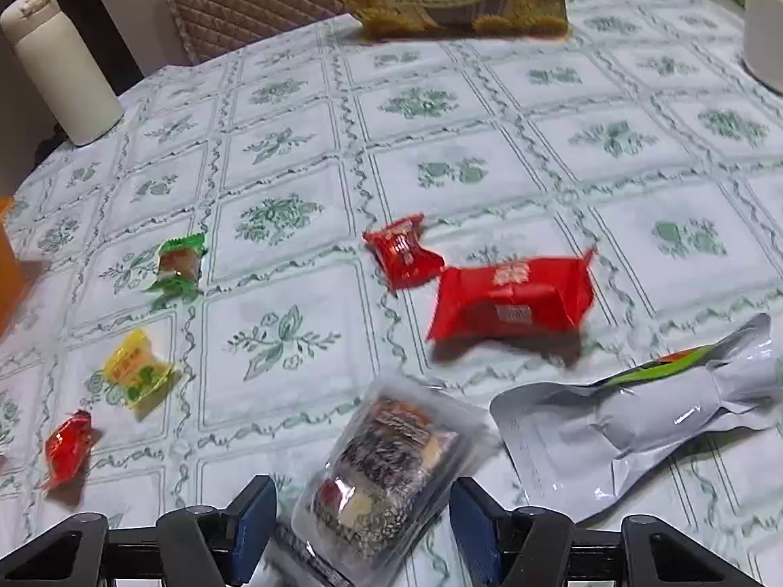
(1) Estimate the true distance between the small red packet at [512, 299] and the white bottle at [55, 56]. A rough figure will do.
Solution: About 19 inches
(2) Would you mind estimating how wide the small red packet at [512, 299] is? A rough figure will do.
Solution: About 1 inch
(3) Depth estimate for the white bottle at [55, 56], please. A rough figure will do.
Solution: About 14 inches
